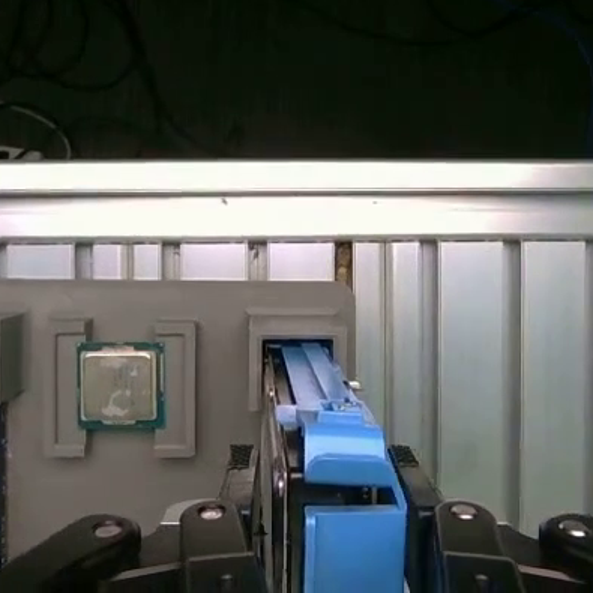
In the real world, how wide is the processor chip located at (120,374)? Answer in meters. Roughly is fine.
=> around 0.04m
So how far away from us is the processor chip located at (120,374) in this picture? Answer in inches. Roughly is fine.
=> around 10in
